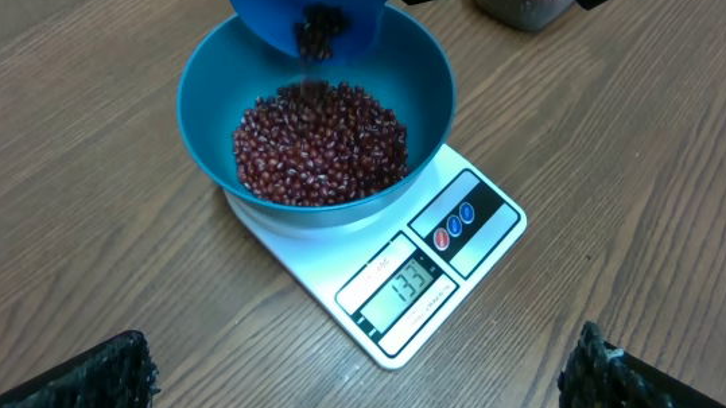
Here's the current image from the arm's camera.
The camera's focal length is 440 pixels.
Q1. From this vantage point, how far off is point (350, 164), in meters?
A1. 0.289 meters

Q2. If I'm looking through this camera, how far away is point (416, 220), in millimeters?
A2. 311 millimeters

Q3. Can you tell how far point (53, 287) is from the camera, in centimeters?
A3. 31.2 centimeters

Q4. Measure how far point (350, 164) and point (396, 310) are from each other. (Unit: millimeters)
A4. 100 millimeters

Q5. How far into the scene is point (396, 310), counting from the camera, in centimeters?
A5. 28.7 centimeters

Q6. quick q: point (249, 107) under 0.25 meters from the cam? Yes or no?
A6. no

